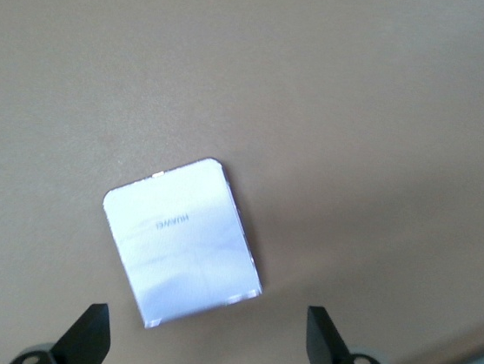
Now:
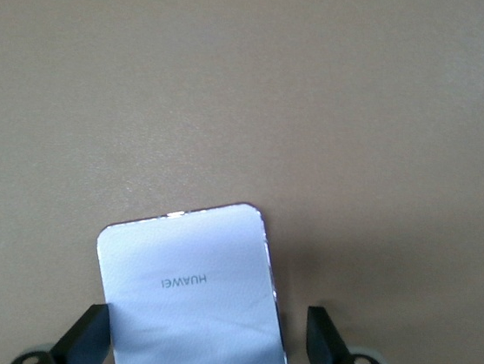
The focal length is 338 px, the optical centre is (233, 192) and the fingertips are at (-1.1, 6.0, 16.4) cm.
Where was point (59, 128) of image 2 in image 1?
[56, 122]
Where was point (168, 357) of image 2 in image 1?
[169, 278]
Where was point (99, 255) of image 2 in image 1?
[106, 214]
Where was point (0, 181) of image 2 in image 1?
[18, 171]
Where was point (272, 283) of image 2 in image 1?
[238, 214]
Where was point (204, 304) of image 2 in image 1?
[189, 236]
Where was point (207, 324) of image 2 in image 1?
[194, 250]
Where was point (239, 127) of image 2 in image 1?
[197, 101]
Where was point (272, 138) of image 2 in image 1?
[224, 106]
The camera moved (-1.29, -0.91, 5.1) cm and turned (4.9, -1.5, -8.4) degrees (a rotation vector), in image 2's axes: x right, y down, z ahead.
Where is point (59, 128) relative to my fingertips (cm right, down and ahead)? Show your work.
Match in image 1: (56, 122)
Lens distortion: small, but there's too little parallax to triangulate reliably
Estimated depth ~ 16.8 cm
Right of the camera = (x - centre x) * depth / focal length = (59 - 233) * 16.8 / 338 = -8.6 cm
Down from the camera = (y - centre y) * depth / focal length = (128 - 192) * 16.8 / 338 = -3.2 cm
From the fingertips = (right, down, depth) - fingertips = (-8.6, -3.2, 16.8) - (-1.1, 6.0, 16.4) = (-7.5, -9.2, 0.4) cm
Between the fingers? no
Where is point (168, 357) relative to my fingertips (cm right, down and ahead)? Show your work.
Match in image 1: (169, 278)
Lens distortion: small
Corrected for the turn = (169, 278) rotated by (-4.9, 1.5, 8.4) degrees = (162, 299)
Parallax in y = 299 - 357 = -58 px
Pixels from centre = 299 - 192 = 107 px
Depth = (focal length * move down - pixels from centre * move ahead) / parallax = (338 * (-0.91) - 107 * 5.1) / (-58) = (-307.58 - 545.7) / (-58) = -853.28 / (-58) = 14.7 cm
Right of the camera = (x - centre x) * depth / focal length = (168 - 233) * 14.7 / 338 = -2.8 cm
Down from the camera = (y - centre y) * depth / focal length = (357 - 192) * 14.7 / 338 = 7.2 cm
From the fingertips = (right, down, depth) - fingertips = (-2.8, 7.2, 14.7) - (-1.1, 6.0, 16.4) = (-1.7, 1.2, -1.7) cm
Between the fingers? maybe
